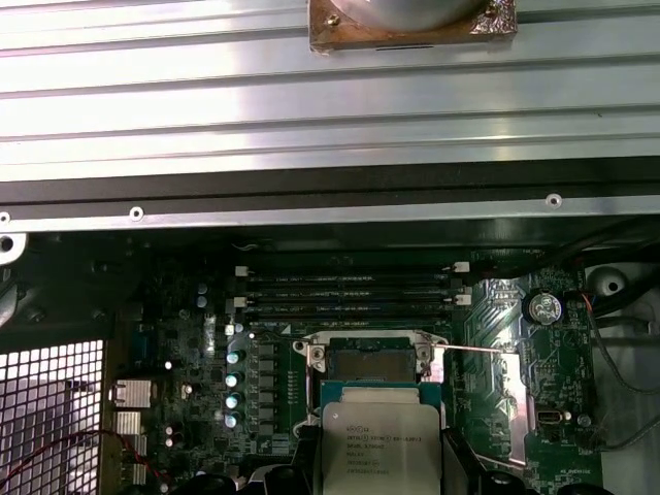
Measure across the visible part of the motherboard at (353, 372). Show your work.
Actual size: about 29.4 cm
Edges: (142, 372), (592, 372)
Size in the image = 592 - 142 = 450 px
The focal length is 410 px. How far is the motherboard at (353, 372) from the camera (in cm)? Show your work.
Distance from the camera = focal length * actual size / size in the image = 410 * 29.4 / 450 = 26.8 cm
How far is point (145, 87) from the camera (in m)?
0.336
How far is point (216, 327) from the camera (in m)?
0.282
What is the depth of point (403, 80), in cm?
31.8
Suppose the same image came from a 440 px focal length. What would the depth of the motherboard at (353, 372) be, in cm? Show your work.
Distance from the camera = focal length * actual size / size in the image = 440 * 29.4 / 450 = 28.7 cm
